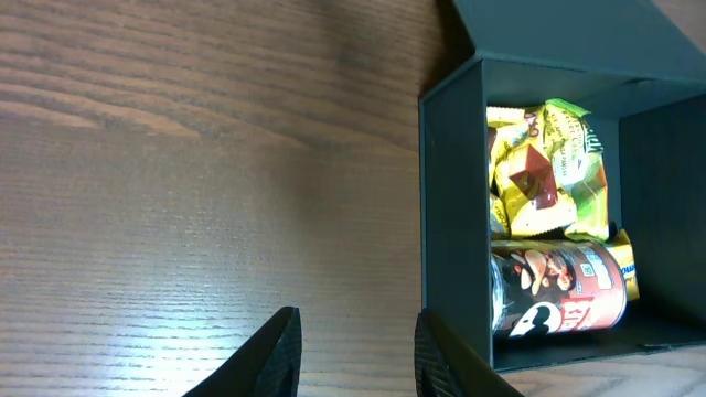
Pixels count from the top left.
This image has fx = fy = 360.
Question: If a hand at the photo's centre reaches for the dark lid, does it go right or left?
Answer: Right.

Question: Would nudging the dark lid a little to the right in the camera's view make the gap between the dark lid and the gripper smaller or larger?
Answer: Larger.

